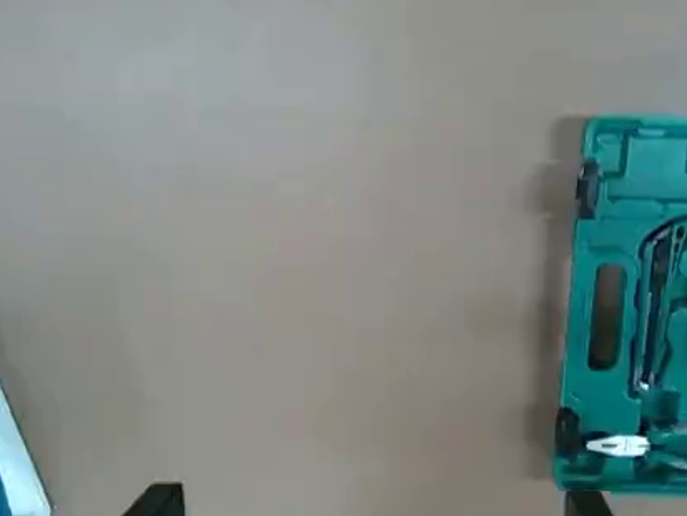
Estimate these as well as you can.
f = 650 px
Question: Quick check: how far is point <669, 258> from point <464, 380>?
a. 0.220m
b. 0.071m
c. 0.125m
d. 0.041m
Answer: a

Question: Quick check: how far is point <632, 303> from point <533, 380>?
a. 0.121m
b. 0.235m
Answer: a

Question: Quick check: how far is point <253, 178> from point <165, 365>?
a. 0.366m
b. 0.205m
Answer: b

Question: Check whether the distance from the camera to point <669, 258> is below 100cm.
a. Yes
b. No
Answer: a

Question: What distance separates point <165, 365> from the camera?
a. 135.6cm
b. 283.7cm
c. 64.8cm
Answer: c

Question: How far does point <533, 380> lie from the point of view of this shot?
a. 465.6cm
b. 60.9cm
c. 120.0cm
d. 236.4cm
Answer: b

